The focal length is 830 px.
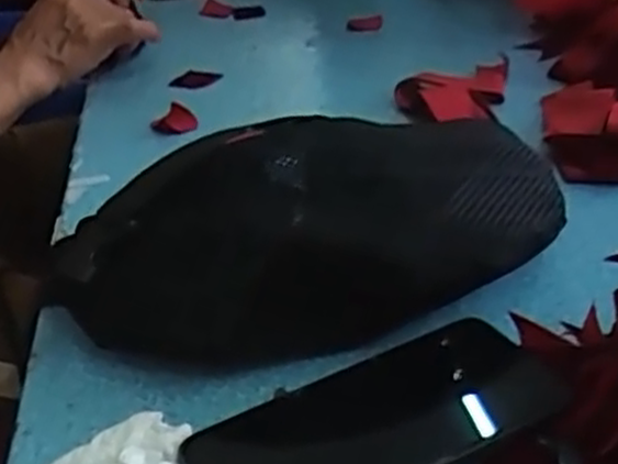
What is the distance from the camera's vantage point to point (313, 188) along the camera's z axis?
41.4 centimetres

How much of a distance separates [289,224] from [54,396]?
0.467 feet

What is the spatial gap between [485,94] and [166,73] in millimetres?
275

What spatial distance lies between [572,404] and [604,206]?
7.92 inches

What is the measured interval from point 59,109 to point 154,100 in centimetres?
27.8

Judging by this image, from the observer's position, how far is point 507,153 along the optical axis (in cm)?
45.0

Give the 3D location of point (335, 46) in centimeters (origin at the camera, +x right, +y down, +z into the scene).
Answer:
(2.4, -16.9, 76.8)

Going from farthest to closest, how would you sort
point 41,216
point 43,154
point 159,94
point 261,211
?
point 43,154 > point 41,216 > point 159,94 > point 261,211

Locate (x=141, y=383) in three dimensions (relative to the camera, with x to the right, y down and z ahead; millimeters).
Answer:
(-83, 74, 410)

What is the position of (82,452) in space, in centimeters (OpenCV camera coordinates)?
(-9.8, 9.5, 35.8)

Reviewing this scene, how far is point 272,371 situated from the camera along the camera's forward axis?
409mm

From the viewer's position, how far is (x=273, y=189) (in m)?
0.410

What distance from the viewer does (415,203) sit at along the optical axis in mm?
402

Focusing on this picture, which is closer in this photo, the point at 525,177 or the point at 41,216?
the point at 525,177

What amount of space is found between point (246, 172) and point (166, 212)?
0.046m

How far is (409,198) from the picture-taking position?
0.409 metres

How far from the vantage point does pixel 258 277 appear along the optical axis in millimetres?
400

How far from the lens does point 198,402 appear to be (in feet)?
1.297

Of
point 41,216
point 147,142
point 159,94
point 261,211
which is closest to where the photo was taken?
point 261,211

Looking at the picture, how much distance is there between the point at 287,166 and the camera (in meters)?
0.422

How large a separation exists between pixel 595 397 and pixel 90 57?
1.656 feet

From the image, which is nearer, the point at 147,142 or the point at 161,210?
the point at 161,210

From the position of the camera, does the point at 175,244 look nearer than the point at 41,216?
Yes
